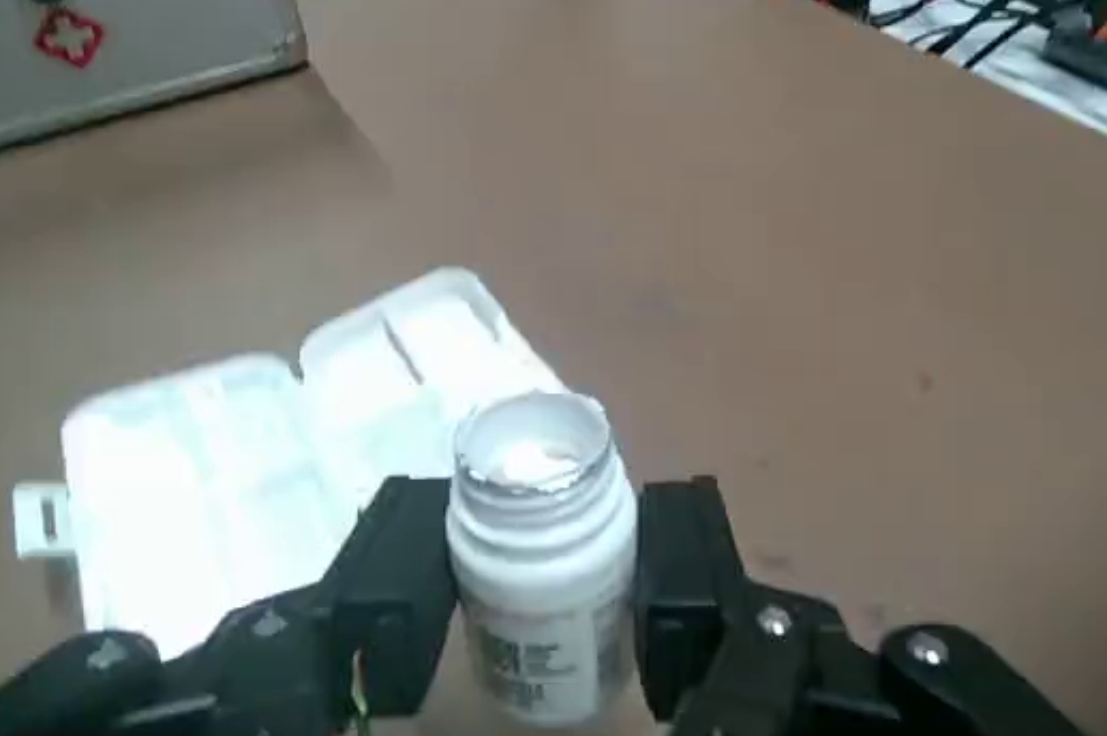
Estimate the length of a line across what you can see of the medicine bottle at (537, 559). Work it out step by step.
Actual size ≈ 2.7 cm
Edges: (450, 559), (634, 559)
Size in the image = 634 - 450 = 184 px
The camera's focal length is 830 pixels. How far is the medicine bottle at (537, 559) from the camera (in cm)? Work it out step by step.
Depth = focal length * actual size / size in the image = 830 * 2.7 / 184 = 12.2 cm
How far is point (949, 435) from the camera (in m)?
0.301
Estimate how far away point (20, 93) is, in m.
0.445
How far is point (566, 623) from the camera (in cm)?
12.2
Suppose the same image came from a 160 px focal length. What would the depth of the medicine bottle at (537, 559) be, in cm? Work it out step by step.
Depth = focal length * actual size / size in the image = 160 * 2.7 / 184 = 2.3 cm
